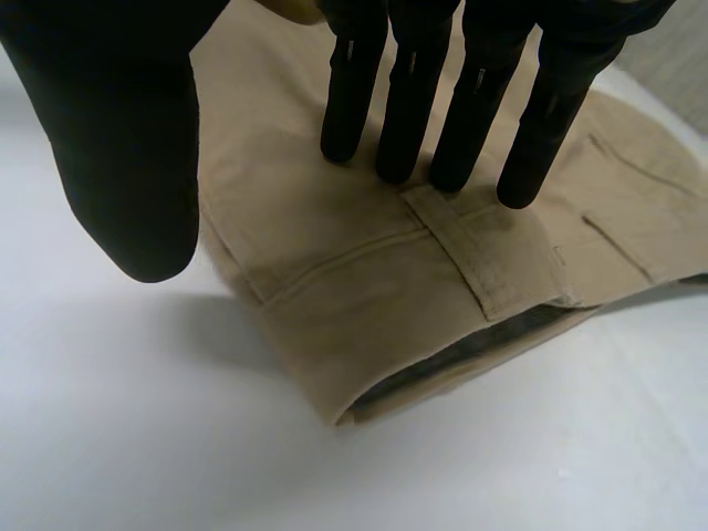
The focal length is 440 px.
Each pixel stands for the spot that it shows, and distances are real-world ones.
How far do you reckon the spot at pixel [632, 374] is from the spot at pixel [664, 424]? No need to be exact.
0.02 m
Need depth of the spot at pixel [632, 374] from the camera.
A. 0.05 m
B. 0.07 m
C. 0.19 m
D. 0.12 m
C. 0.19 m
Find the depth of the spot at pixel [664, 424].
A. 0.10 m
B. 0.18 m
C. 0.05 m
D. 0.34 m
B. 0.18 m
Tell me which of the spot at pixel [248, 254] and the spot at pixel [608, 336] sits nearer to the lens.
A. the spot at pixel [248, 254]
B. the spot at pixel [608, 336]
A. the spot at pixel [248, 254]
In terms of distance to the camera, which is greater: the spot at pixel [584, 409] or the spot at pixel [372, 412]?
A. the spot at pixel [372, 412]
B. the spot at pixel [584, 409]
B. the spot at pixel [584, 409]
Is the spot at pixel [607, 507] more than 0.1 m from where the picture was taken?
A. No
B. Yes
B. Yes
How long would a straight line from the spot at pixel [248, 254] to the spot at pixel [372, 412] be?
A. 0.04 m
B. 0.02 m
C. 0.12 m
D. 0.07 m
D. 0.07 m
